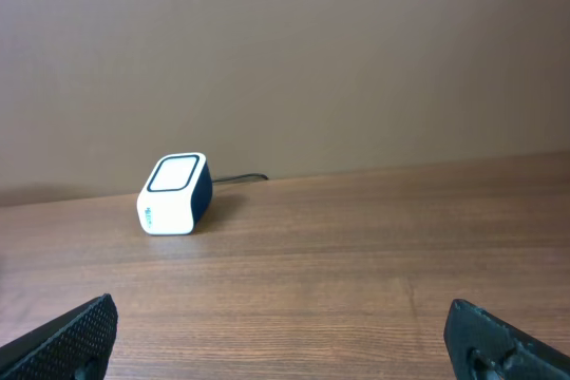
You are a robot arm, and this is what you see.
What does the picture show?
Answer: A small white and dark blue boxy object sits on a brown wooden surface near a wall, with gripper fingers at the bottom corners.
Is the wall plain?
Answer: Yes, the wall is plain.
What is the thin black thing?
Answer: A cable.
How far away is the spot located at <173, 193> from the hand's fingertips? No need to be exact. Answer in a sentence.
Answer: From the end effector fingertips to the spot located at <173, 193> it is 44 centimeters.
